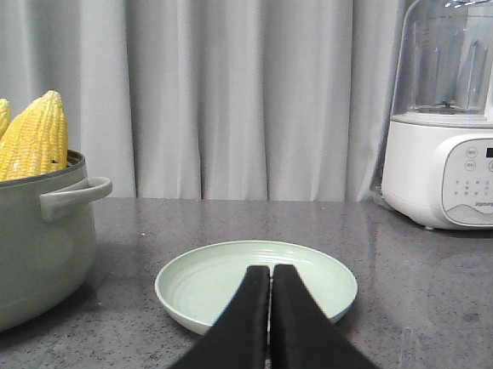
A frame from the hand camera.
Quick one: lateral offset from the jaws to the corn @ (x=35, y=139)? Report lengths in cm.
left 23.1 centimeters
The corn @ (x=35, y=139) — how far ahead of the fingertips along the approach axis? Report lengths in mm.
309 millimeters
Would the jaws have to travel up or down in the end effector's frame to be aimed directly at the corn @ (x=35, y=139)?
down
